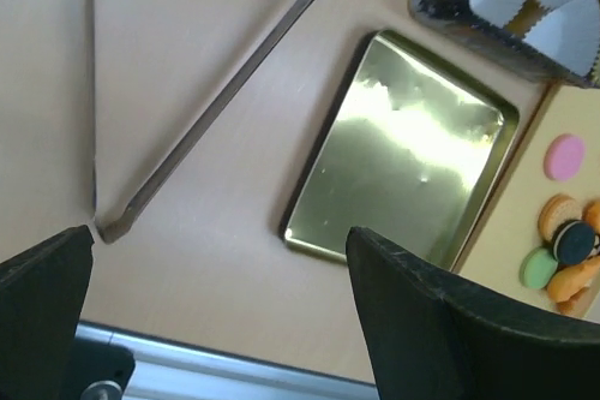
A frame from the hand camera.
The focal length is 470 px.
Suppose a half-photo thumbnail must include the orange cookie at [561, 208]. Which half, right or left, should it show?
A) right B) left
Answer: A
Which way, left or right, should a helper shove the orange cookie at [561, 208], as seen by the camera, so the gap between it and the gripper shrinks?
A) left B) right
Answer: A
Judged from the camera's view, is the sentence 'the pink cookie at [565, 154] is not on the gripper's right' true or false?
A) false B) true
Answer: A
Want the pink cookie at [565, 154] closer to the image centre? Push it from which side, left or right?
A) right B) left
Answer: A
